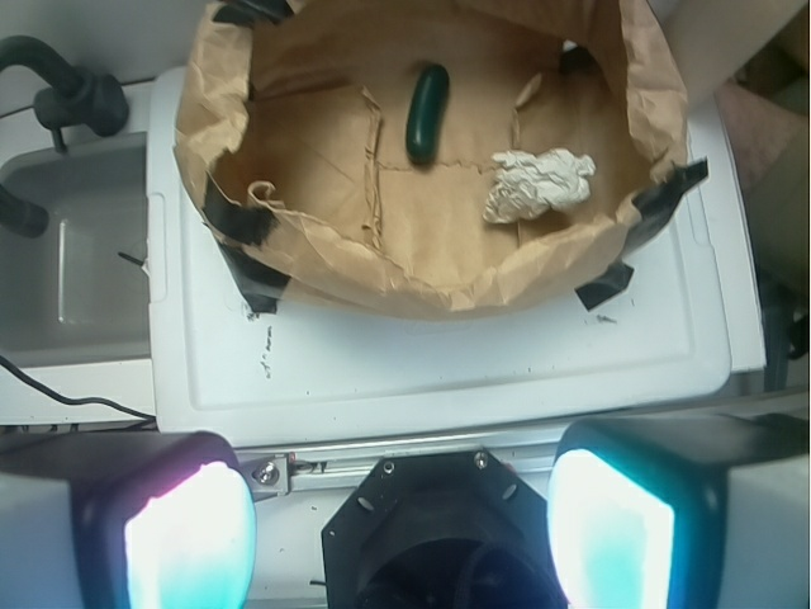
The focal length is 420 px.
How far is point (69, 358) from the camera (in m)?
0.302
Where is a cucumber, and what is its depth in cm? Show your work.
Pixel: (428, 113)
Edge pixels: (416, 164), (436, 64)
Apparent size = sqrt((436 - 416)^2 + (164 - 64)^2) = 102 px
Real size ≈ 7.3 cm
Distance = focal length * real size / apparent size = 420 * 7.3 / 102 = 30.1 cm
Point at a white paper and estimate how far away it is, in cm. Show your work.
Pixel: (540, 183)
Edge pixels: (491, 188), (588, 182)
Apparent size = sqrt((588 - 491)^2 + (188 - 182)^2) = 97 px
Real size ≈ 5.6 cm
Distance = focal length * real size / apparent size = 420 * 5.6 / 97 = 24.2 cm
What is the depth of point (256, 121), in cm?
30.3
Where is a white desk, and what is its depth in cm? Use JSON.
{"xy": [444, 354], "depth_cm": 28.1}
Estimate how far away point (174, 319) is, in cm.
29.2
